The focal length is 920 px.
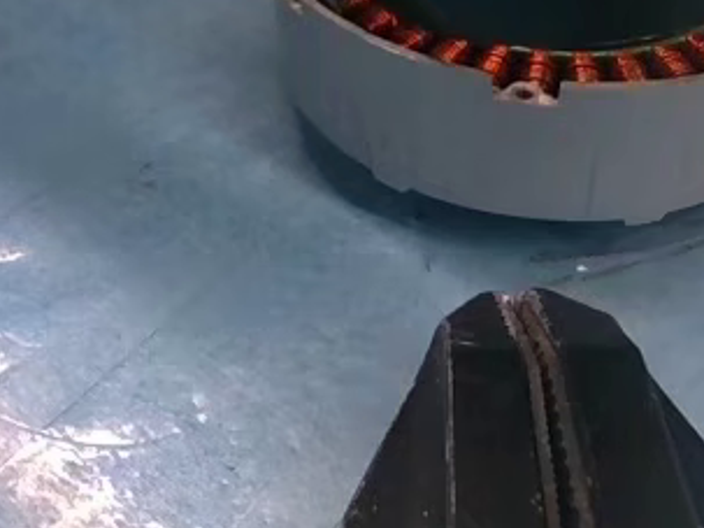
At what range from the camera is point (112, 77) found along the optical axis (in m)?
0.163

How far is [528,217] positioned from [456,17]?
0.031 meters

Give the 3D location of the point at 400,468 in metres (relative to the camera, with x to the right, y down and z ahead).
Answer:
(0.004, 0.016, 0.071)

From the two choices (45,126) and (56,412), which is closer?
(56,412)

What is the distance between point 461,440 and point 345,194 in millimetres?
79

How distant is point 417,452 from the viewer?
0.234 ft

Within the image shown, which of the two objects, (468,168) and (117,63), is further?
(117,63)

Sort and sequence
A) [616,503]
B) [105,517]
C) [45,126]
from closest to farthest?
[616,503]
[105,517]
[45,126]

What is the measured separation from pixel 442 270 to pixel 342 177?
0.079ft

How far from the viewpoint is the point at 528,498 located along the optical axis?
6.6 centimetres

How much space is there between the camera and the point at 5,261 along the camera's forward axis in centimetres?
14.0

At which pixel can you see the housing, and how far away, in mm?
(570, 136), 119 mm

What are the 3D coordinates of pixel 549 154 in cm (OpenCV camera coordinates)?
(2.7, -1.5, 12.2)

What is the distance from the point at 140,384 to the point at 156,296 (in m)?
0.014

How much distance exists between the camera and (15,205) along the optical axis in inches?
5.75

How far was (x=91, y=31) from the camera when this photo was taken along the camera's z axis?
17.1 cm

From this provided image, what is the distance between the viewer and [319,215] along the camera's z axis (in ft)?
0.466

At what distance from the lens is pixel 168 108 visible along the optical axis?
158mm
